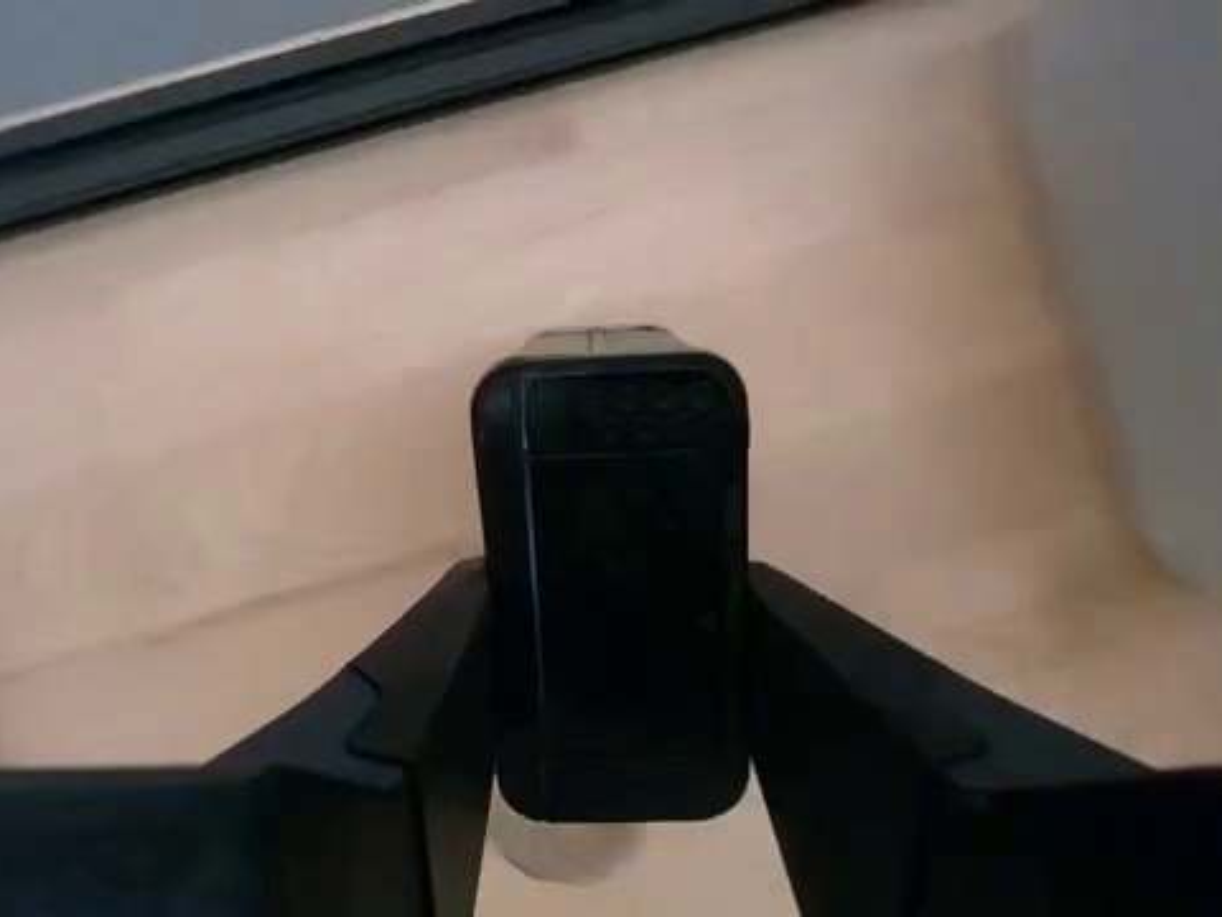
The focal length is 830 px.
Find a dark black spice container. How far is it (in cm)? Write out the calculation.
Position in the image: (617, 587)
Edges: (487, 574), (747, 574)
Size in the image = 747 - 487 = 260 px
Physical size: about 3.0 cm
Distance = focal length * physical size / size in the image = 830 * 3.0 / 260 = 9.6 cm
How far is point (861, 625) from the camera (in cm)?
8.3
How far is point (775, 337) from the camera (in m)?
0.235
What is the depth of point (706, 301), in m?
0.233
